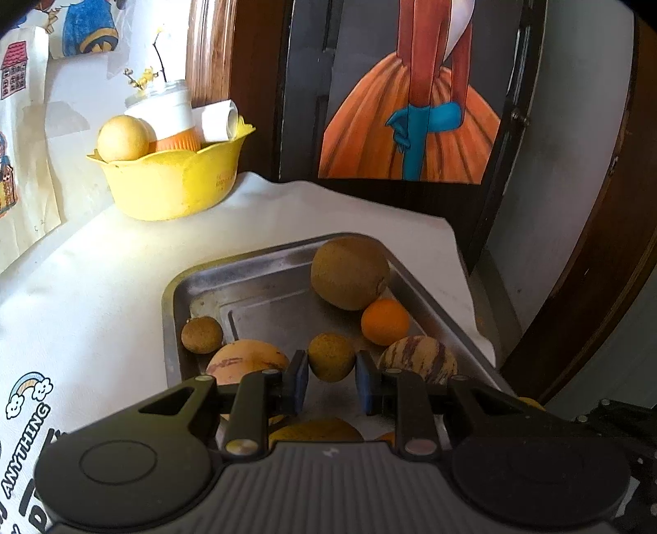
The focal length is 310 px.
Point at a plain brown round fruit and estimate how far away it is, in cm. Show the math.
Position in the image: (331, 356)
Edge pixels: (331, 333), (331, 382)
Apparent size = 382 - 333 = 49 px
Real size ≈ 2.3 cm
Depth = focal length × real size / apparent size = 310 × 2.3 / 49 = 14.6 cm
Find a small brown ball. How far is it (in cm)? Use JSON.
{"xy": [201, 336], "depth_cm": 18.9}
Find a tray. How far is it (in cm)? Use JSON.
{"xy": [261, 295], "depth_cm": 24.7}
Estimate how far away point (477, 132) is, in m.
0.77
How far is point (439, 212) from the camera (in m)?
0.93
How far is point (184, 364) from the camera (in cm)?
17.9
